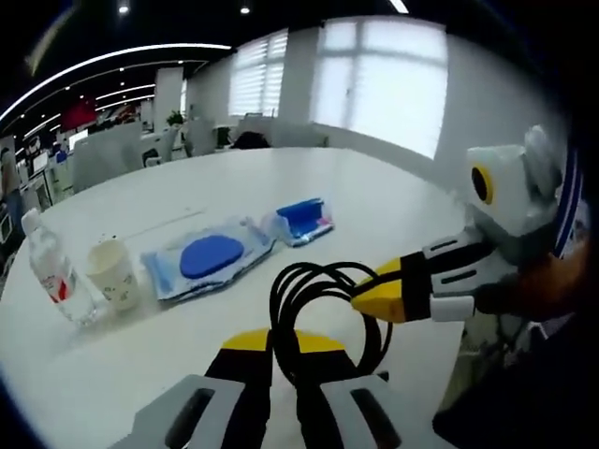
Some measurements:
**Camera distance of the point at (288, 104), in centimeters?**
About 285.6 centimeters

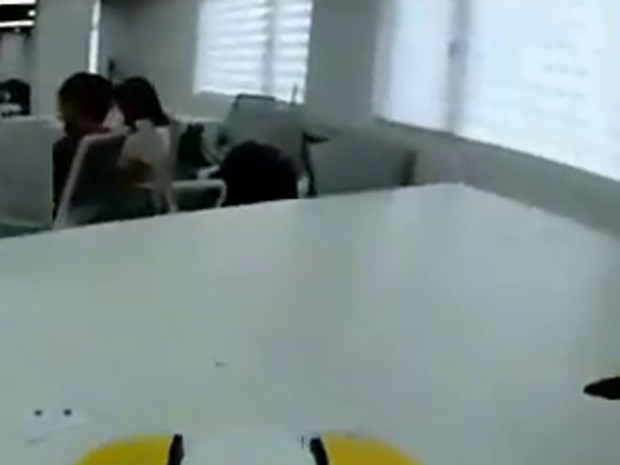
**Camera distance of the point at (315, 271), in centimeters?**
About 82.7 centimeters

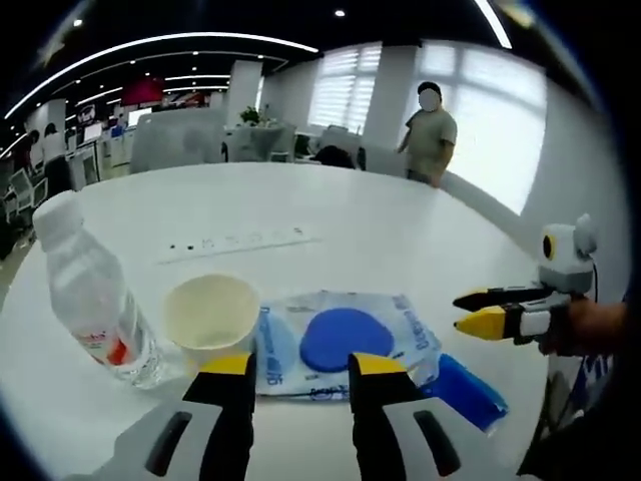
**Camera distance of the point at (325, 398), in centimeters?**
About 16.4 centimeters

